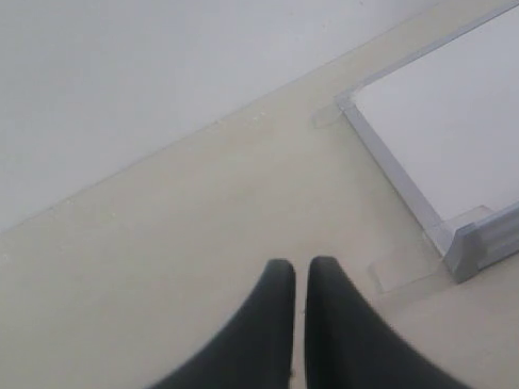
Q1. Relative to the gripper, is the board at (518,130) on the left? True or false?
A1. false

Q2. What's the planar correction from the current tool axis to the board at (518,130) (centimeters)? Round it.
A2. right 16 cm, then down 3 cm

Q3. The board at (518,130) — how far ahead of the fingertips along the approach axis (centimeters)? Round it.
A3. 28 cm

